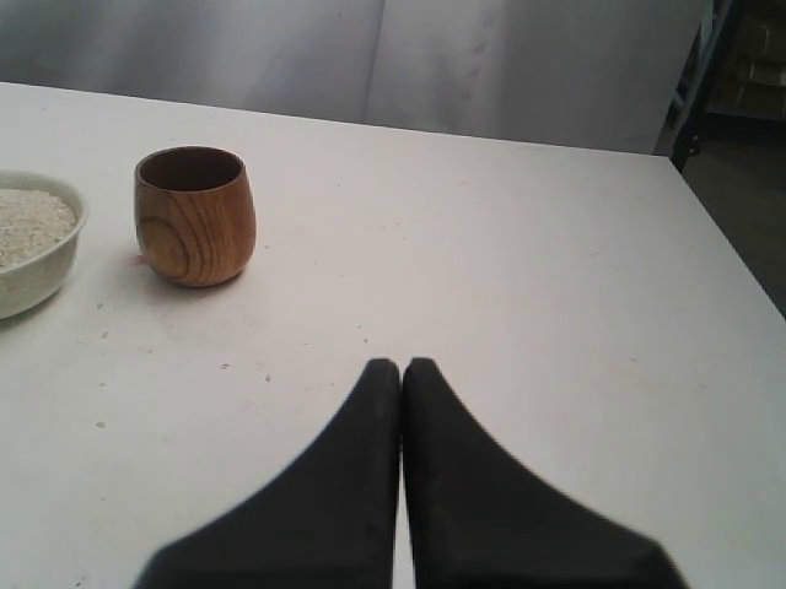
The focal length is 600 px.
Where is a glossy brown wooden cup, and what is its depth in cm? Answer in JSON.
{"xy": [194, 217], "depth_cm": 37.8}
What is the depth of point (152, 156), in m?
0.402
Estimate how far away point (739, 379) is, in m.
0.416
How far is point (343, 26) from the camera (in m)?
0.824
